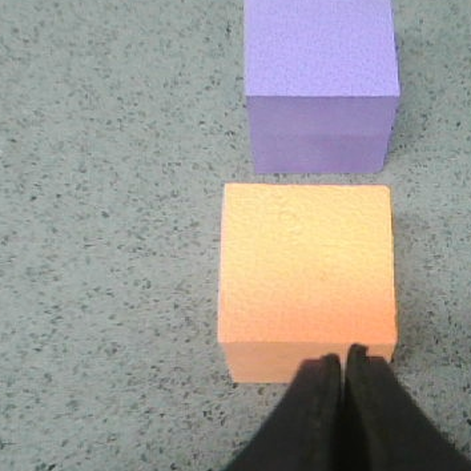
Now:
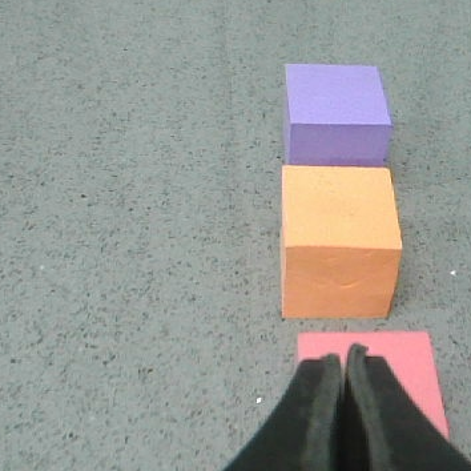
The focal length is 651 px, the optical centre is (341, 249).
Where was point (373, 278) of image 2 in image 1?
hidden
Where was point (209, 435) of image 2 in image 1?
out of view
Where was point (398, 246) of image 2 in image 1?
[391, 341]
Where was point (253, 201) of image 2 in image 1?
[206, 183]
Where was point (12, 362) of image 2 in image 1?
out of view
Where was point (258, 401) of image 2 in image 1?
out of view
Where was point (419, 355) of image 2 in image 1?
out of view
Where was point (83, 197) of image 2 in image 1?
out of view
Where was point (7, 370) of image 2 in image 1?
out of view
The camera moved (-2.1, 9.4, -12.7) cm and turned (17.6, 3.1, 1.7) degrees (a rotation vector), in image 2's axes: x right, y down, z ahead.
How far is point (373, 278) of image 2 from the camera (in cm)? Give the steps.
In image 1: hidden, so can't triangulate
Depth by eye ≈ 33.8 cm
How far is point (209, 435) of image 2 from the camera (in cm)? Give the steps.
In image 1: out of view, so can't triangulate
Depth by eye ≈ 31.3 cm
